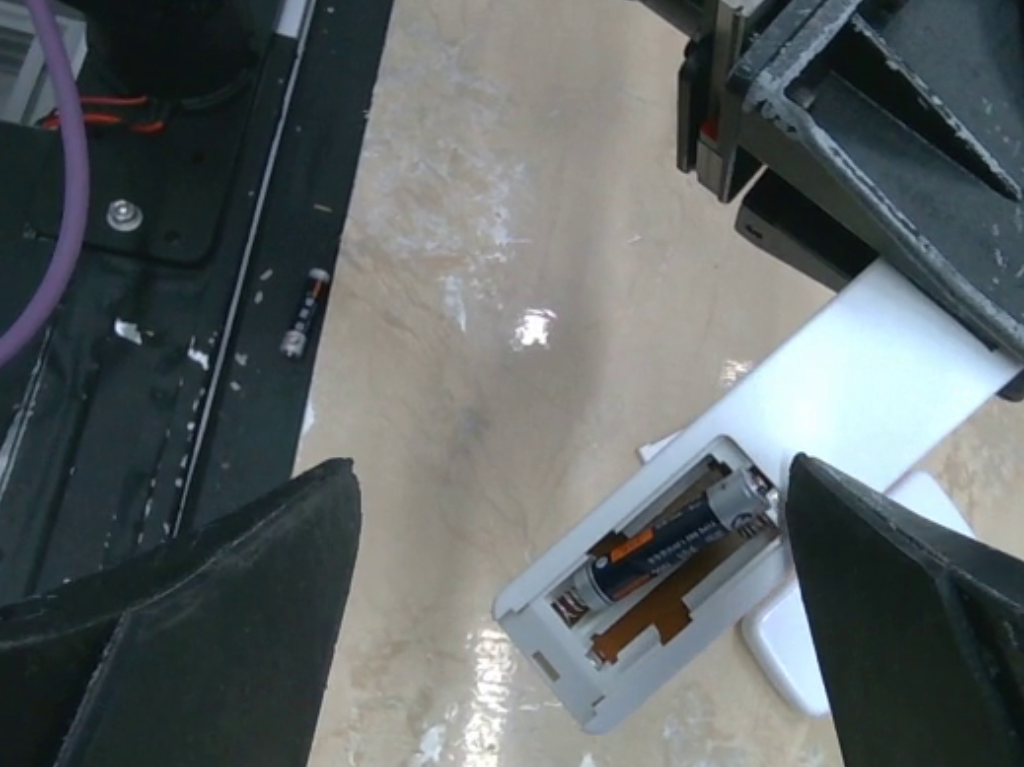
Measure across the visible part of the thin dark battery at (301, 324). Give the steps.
Actual span ≈ 4.4 cm
Endpoints: (289, 357), (322, 271)
Span in the image = √((322 - 289)² + (357 - 271)²) = 92 px
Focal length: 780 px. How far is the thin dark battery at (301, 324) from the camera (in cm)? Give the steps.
Depth = focal length × actual span / span in the image = 780 × 4.4 / 92 = 37.3 cm
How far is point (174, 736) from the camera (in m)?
0.080
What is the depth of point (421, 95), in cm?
39.3
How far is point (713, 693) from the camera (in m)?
0.346
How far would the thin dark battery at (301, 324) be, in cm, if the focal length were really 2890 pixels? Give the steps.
Depth = focal length × actual span / span in the image = 2890 × 4.4 / 92 = 138.2 cm
